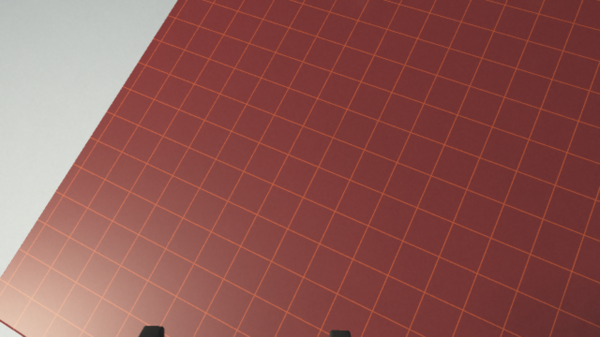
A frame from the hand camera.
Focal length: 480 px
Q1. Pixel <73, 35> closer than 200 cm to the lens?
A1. yes

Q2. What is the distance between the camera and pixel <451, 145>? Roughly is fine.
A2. about 32 cm

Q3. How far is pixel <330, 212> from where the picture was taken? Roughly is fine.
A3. about 31 cm

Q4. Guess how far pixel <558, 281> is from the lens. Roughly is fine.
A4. about 28 cm

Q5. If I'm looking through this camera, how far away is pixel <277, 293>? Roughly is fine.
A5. about 30 cm

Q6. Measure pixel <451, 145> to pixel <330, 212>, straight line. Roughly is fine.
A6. about 9 cm

